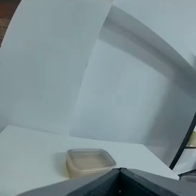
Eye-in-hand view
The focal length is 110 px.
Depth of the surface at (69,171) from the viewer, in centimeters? 27.0
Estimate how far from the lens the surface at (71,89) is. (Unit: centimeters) 48.5
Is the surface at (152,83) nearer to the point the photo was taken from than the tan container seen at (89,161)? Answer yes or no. No.
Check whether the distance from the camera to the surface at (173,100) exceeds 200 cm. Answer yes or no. No.
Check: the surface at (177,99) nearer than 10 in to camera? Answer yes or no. No.
